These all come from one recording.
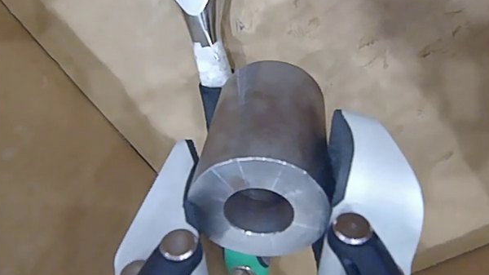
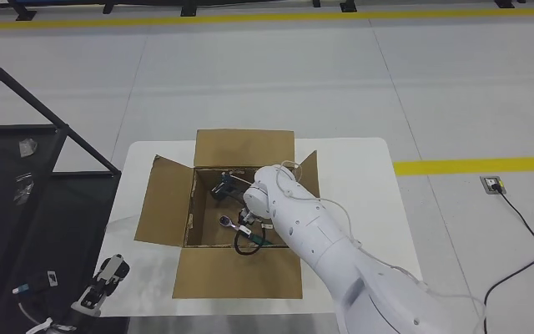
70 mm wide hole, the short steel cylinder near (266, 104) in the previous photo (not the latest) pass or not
yes
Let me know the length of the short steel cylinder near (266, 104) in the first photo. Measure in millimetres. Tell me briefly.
58 mm or so.
